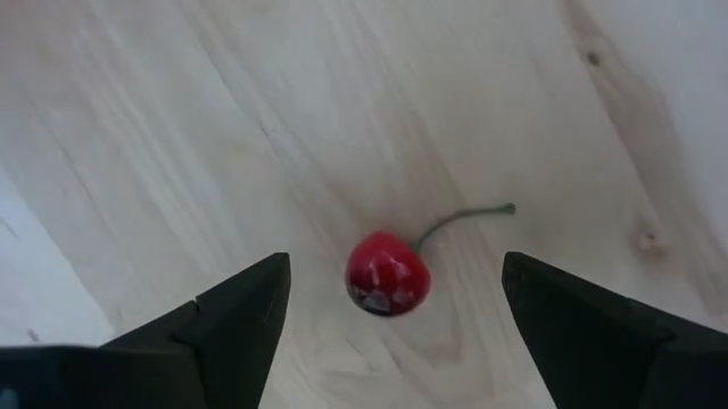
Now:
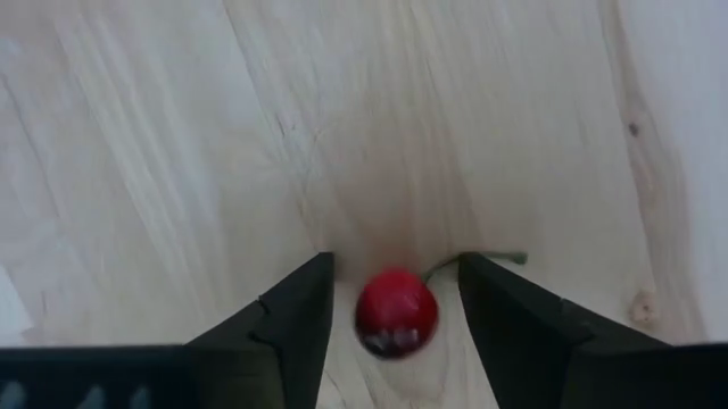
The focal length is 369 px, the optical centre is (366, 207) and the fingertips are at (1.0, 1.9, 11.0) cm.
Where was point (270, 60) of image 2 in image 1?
[244, 76]
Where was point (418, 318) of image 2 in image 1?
[408, 278]
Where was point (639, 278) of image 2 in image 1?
[637, 208]
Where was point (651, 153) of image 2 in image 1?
[616, 77]
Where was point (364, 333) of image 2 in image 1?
[360, 295]
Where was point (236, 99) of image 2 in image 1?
[224, 115]
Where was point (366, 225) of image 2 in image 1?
[355, 204]
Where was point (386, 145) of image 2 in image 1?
[357, 131]
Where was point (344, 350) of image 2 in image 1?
[358, 317]
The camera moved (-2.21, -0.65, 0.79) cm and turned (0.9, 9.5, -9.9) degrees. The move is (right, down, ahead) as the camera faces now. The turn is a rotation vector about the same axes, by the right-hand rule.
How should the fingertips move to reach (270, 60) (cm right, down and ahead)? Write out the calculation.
In image 1: (244, 76)
Lens distortion: small
Without the rotation = (244, 76) rotated by (-0.9, -9.5, 9.9) degrees = (199, 48)
Parallax in x = 199 − 270 = -71 px
Pixels from centre = 199 − 366 = -167 px
Depth = (focal length × move right − pixels from centre × move ahead) ÷ parallax = (369 × (-2.21) − (-167) × 0.79) ÷ (-71) = (-815.49 − (-131.93)) ÷ (-71) = -683.56 ÷ (-71) = 9.6 cm
Right of the camera = (x − centre x) × depth ÷ focal length = (270 − 366) × 9.6 ÷ 369 = -2.5 cm
Down from the camera = (y − centre y) × depth ÷ focal length = (60 − 207) × 9.6 ÷ 369 = -3.8 cm
Offset = (right, down, depth) − fingertips = (-2.5, -3.8, 9.6) − (1.0, 1.9, 11.0) = (-3.5, -5.7, -1.4) cm
Between the fingers? no
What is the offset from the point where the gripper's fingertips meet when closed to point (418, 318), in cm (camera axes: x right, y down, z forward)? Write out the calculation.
In image 1: (408, 278)
Lens distortion: small
Without the rotation = (408, 278) rotated by (-0.9, -9.5, 9.9) degrees = (334, 285)
Parallax in x = 334 − 418 = -84 px
Pixels from centre = 334 − 366 = -32 px
Depth = (focal length × move right − pixels from centre × move ahead) ÷ parallax = (369 × (-2.21) − (-32) × 0.79) ÷ (-84) = (-815.49 − (-25.28)) ÷ (-84) = -790.21 ÷ (-84) = 9.4 cm
Right of the camera = (x − centre x) × depth ÷ focal length = (418 − 366) × 9.4 ÷ 369 = 1.3 cm
Down from the camera = (y − centre y) × depth ÷ focal length = (318 − 207) × 9.4 ÷ 369 = 2.8 cm
Offset = (right, down, depth) − fingertips = (1.3, 2.8, 9.4) − (1.0, 1.9, 11.0) = (0.3, 0.9, -1.6) cm
Between the fingers? yes
